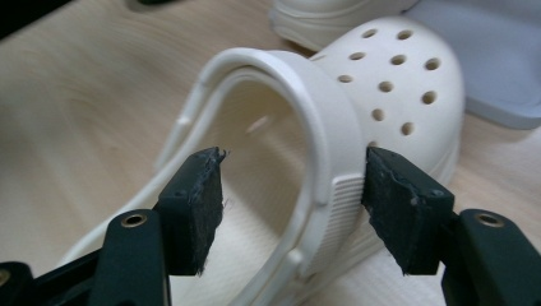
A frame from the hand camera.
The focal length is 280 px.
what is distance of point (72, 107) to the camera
Roughly 25.7 cm from the viewpoint.
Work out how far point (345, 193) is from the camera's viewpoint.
The camera is 8.9 cm from point (345, 193).
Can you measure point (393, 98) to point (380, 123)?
1.9 cm
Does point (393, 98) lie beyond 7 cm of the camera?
yes
